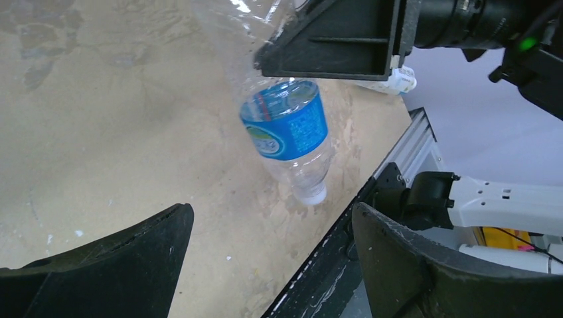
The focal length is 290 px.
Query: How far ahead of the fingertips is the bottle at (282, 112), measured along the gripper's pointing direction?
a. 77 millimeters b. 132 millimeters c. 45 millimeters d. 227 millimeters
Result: a
